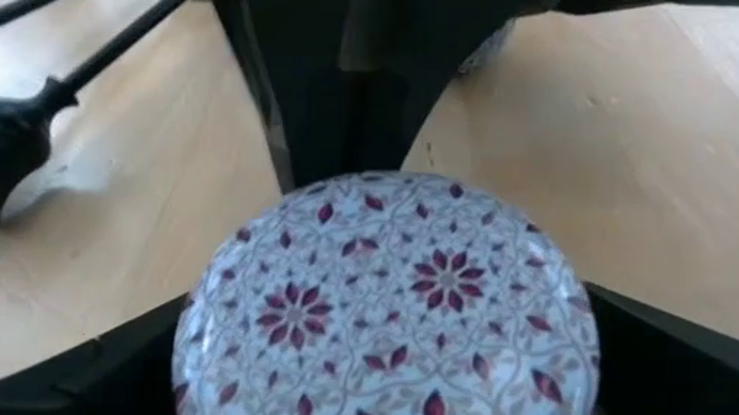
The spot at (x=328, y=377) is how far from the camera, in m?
0.070
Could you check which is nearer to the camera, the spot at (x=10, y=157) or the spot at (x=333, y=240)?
spot at (x=333, y=240)
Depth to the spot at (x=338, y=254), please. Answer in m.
0.083
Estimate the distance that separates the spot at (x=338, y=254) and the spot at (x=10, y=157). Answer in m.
0.109
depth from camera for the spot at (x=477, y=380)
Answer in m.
0.068
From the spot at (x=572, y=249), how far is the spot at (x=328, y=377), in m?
0.080
